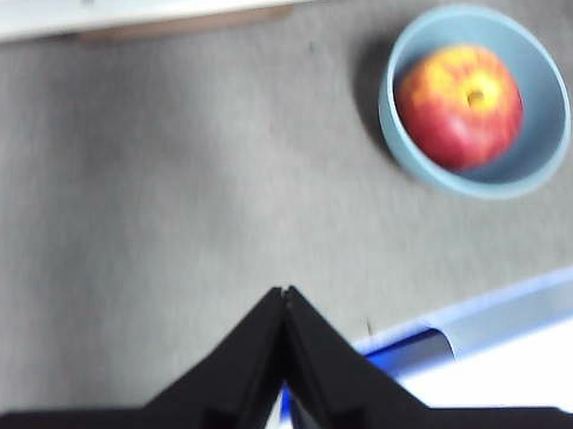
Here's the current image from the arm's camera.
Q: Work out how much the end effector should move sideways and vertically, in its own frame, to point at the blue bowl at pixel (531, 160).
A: Right 14.9 cm, down 2.2 cm.
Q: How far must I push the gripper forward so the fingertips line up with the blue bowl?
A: Approx. 20.6 cm.
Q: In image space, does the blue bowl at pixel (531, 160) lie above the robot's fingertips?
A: Yes.
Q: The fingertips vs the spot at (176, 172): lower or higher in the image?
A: Lower.
